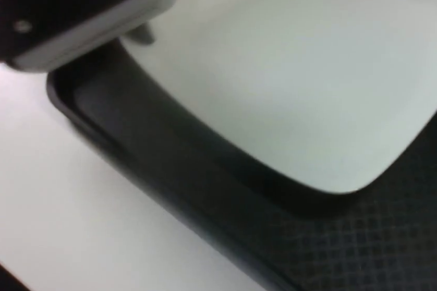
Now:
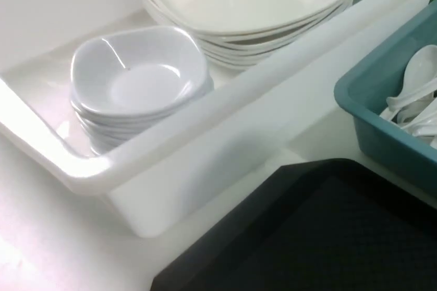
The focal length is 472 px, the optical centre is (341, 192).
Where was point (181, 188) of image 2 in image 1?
out of view
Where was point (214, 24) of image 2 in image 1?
out of view
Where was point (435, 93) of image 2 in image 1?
out of view
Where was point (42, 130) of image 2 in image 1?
out of view
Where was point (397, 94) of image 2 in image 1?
out of view
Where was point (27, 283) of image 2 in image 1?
out of view
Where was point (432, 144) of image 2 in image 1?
out of view
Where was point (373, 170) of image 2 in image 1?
out of view
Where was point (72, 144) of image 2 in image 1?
out of view
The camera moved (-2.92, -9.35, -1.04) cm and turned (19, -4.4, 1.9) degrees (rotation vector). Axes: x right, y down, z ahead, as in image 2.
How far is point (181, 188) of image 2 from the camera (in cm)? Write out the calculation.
Match in image 1: out of view, so can't triangulate
Depth by eye ~ 43.3 cm
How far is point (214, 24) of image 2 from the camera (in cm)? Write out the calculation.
Match in image 1: out of view, so can't triangulate
Depth by eye ~ 58.8 cm
